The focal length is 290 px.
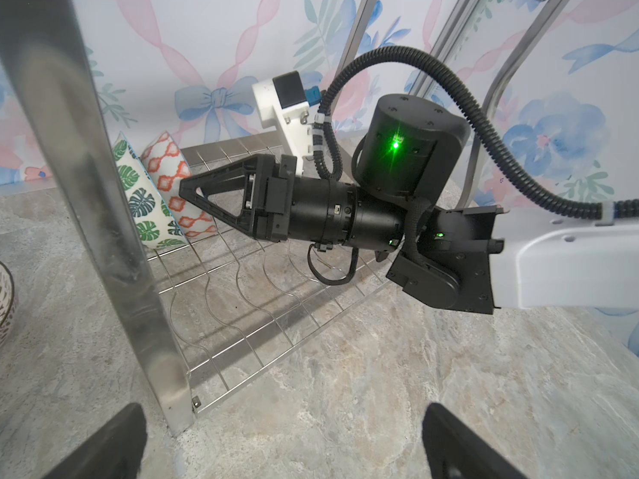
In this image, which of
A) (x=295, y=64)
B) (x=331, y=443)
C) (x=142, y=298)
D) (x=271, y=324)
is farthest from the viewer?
(x=295, y=64)

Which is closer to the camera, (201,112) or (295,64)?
(201,112)

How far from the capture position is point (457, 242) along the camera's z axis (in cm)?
23.9

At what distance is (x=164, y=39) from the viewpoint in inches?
14.29

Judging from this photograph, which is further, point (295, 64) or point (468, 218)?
point (295, 64)

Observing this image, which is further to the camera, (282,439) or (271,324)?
(271,324)

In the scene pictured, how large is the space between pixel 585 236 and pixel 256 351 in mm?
292

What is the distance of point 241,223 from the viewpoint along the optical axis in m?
0.241

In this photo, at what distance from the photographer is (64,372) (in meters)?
0.244

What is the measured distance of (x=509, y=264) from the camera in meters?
0.218

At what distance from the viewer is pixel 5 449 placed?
0.201 m

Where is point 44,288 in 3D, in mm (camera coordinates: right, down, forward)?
(-297, 50, 277)

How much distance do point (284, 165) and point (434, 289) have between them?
15.3 cm

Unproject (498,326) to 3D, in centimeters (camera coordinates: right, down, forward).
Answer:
(27.1, 12.6, 47.3)

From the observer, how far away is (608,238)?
0.192m

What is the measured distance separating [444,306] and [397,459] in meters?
0.178

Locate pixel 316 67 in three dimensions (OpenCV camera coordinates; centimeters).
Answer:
(-1.0, -29.2, 54.2)

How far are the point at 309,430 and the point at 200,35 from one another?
0.479m

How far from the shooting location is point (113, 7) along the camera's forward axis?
31.2 centimetres

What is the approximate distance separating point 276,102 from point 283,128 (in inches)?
0.85

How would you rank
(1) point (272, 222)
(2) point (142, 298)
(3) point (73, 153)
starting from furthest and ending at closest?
(1) point (272, 222)
(2) point (142, 298)
(3) point (73, 153)

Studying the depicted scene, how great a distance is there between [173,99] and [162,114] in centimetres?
2.6

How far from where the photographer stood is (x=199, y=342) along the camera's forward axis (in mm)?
304
